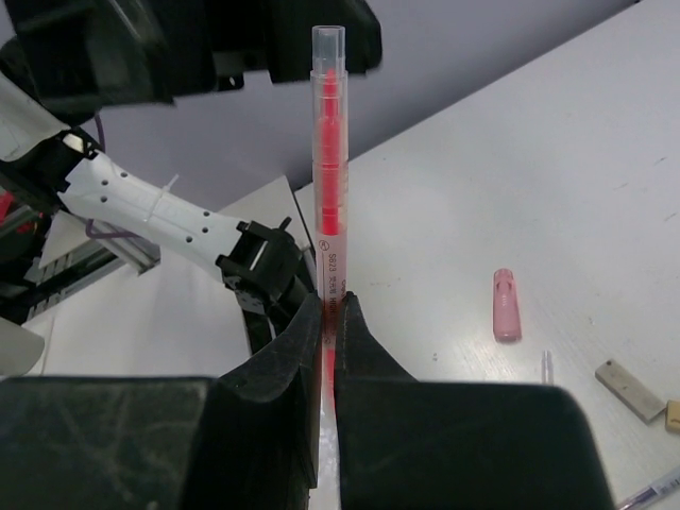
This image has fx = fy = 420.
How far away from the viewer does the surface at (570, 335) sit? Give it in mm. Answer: Around 413 millimeters.
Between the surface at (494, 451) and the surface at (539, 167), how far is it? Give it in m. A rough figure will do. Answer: 0.59 meters
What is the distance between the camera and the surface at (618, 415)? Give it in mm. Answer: I'd say 358 millimeters.
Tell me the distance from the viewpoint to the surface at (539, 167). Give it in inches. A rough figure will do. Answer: It's 22 inches away.
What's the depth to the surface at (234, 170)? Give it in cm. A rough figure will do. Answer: About 72 centimeters from the camera.
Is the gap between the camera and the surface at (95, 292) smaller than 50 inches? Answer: yep
